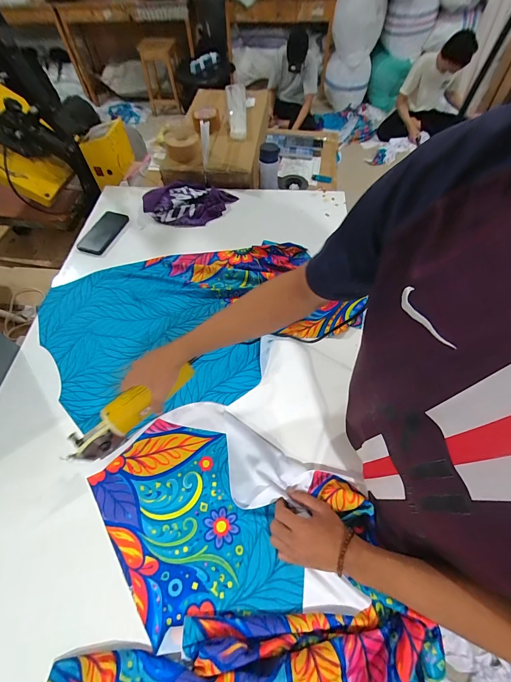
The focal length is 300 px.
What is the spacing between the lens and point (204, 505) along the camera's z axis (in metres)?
0.529

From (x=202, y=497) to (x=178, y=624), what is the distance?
16.8cm

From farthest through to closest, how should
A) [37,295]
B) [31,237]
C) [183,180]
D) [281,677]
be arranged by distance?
[31,237]
[183,180]
[37,295]
[281,677]

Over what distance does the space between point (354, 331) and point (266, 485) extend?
1.268 ft

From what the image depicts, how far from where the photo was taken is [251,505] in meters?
0.513

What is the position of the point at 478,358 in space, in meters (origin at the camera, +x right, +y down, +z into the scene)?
(0.163, 0.013, 0.220)

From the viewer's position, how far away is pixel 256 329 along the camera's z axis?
50.0 cm

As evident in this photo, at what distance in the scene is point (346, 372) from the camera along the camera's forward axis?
64.7cm

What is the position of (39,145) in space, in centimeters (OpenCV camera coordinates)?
(-80.2, -72.4, 111.7)

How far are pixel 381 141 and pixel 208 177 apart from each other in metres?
1.948

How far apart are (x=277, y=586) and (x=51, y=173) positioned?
1.422 meters

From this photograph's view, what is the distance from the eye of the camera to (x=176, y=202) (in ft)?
3.040

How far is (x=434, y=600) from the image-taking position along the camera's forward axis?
36.0cm

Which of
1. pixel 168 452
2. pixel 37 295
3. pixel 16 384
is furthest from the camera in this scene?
pixel 37 295

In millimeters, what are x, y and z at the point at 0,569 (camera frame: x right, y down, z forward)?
(-415, 371, 490)

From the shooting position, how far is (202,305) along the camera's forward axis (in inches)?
29.80

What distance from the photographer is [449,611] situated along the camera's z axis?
0.347m

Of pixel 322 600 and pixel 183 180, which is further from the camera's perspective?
pixel 183 180

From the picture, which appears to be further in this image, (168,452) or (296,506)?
(168,452)

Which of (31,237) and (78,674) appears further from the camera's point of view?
(31,237)

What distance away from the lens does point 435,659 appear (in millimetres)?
401

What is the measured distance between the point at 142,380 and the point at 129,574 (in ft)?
1.008

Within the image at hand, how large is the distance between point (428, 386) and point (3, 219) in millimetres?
1477
